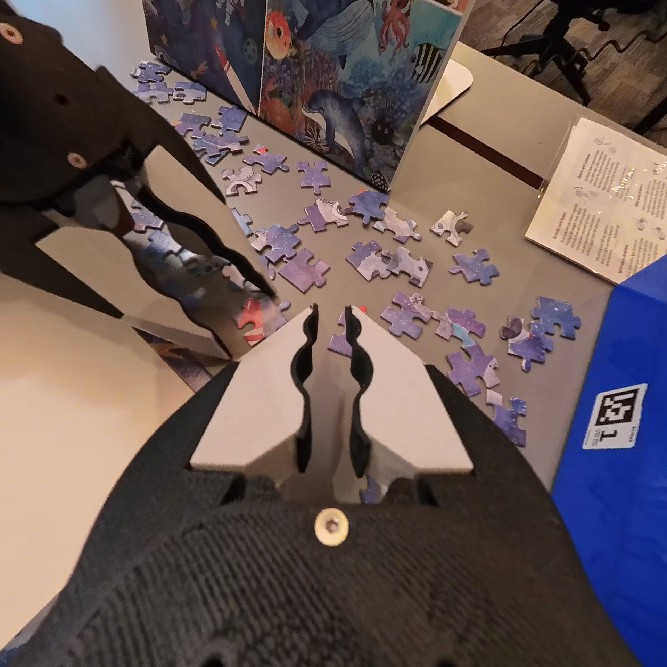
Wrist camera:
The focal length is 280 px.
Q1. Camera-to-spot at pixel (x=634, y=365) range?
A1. approx. 168 mm

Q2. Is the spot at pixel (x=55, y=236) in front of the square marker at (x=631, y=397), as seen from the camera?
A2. yes

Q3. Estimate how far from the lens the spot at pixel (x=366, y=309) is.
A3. approx. 210 mm

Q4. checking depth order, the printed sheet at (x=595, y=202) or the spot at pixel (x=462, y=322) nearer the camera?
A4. the spot at pixel (x=462, y=322)

